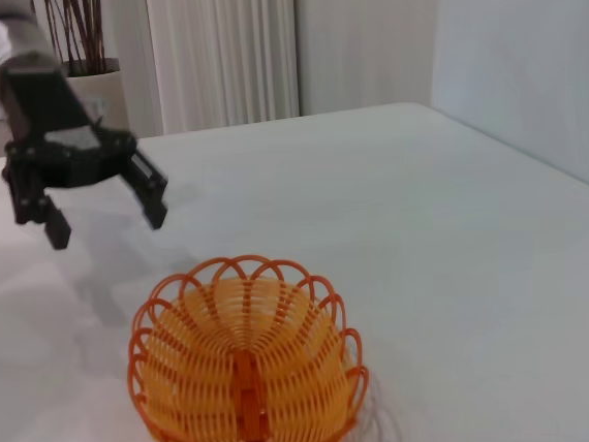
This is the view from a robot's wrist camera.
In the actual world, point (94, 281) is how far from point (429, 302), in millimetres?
around 262 mm
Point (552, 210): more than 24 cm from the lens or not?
yes
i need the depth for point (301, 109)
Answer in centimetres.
around 171.1 cm
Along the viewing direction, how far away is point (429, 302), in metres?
around 0.450 m
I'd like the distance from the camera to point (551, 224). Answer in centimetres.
around 55.5 cm
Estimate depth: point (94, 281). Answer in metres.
around 0.504 m
